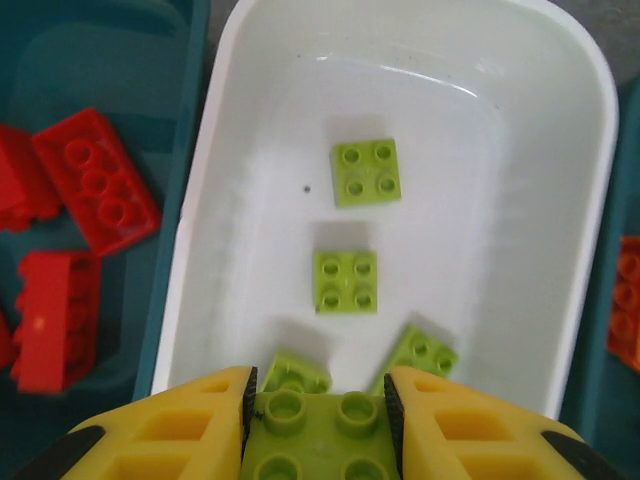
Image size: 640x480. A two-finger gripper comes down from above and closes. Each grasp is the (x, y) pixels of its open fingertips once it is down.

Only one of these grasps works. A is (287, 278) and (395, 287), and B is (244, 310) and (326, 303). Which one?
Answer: A

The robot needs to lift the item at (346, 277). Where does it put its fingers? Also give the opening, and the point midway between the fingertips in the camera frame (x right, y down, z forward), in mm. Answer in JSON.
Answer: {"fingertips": [[292, 281], [390, 280]], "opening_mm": 53, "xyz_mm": [14, 22, 212]}

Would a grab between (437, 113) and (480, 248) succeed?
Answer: No

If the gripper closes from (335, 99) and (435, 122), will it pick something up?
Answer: No

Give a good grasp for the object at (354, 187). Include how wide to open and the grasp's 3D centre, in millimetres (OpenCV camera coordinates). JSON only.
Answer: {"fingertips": [[312, 181], [412, 170]], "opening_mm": 55, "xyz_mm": [26, -35, 210]}

